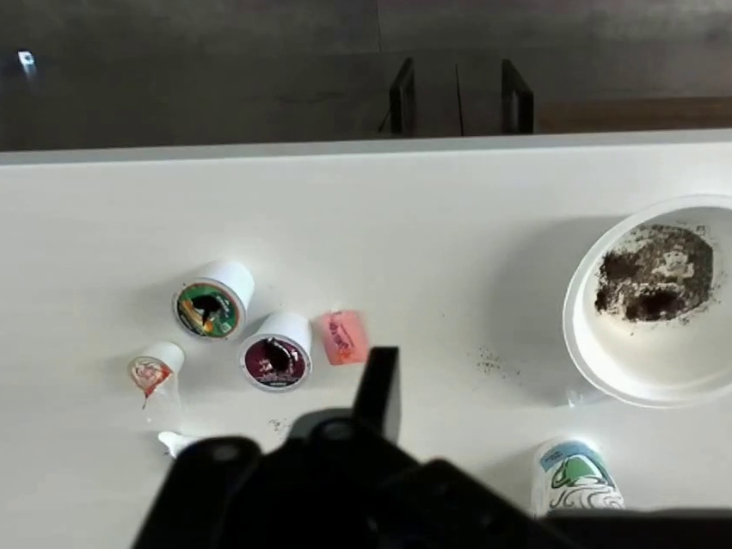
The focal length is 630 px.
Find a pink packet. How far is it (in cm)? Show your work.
Location: (339, 323)
Endpoints: (324, 342), (365, 333)
Span in the image = sqrt((365 - 324)^2 + (342 - 333)^2) = 42 px
True span: about 3.1 cm
Depth = focal length * true span / span in the image = 630 * 3.1 / 42 = 46.5 cm
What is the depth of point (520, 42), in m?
1.19
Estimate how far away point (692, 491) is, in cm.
54.6
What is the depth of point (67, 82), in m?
0.94
